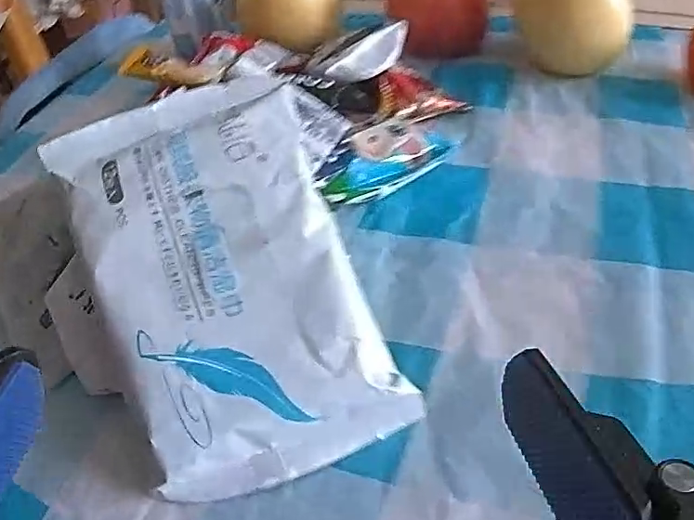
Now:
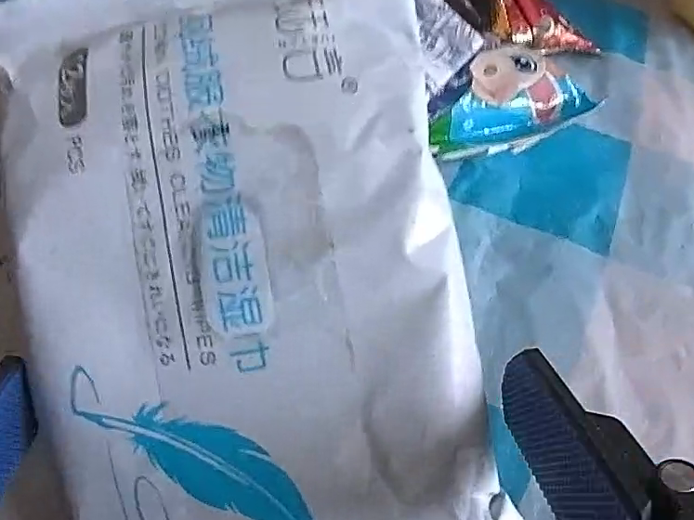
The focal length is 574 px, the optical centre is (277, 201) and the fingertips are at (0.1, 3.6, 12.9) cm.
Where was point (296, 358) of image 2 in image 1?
[257, 303]
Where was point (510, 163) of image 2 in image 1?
[400, 199]
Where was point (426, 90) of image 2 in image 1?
[310, 155]
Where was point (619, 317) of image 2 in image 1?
[483, 278]
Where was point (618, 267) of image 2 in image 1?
[481, 249]
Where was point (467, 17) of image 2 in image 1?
[352, 106]
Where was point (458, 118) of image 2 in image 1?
[353, 174]
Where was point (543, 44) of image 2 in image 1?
[422, 112]
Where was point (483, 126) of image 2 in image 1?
[372, 176]
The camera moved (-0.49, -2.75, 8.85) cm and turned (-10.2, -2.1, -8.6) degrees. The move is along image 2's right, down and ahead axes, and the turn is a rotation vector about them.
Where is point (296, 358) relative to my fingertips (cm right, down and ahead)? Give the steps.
Match in image 1: (257, 303)
Lens distortion: small
Corrected for the turn = (257, 303) rotated by (10.2, 2.1, 8.6) degrees = (271, 198)
Shift in y = 198 - 358 = -160 px
Pixels from centre = 198 - 201 = -3 px
Depth = (focal length * move down - pixels from centre * move ahead) / shift = (574 * (-2.75) - (-3) * 8.85) / (-160) = (-1578.5 - (-26.55)) / (-160) = -1551.95 / (-160) = 9.7 cm
Right of the camera = (x - centre x) * depth / focal length = (296 - 277) * 9.7 / 574 = 0.3 cm
Down from the camera = (y - centre y) * depth / focal length = (358 - 201) * 9.7 / 574 = 2.7 cm
Offset = (right, down, depth) - fingertips = (0.3, 2.7, 9.7) - (0.1, 3.6, 12.9) = (0.2, -0.9, -3.2) cm
Is that point where the fingertips would close? maybe
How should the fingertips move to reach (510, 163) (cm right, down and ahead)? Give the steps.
Match in image 1: (400, 199)
Lens distortion: too large to triangulate
Depth by eye ≈ 18.1 cm
Right of the camera ≈ 7.8 cm
Down from the camera ≈ -1.3 cm
Offset = (right, down, depth) - fingertips = (7.8, -1.3, 18.1) - (0.1, 3.6, 12.9) = (7.7, -4.9, 5.2) cm
Is that point where the fingertips would close? no
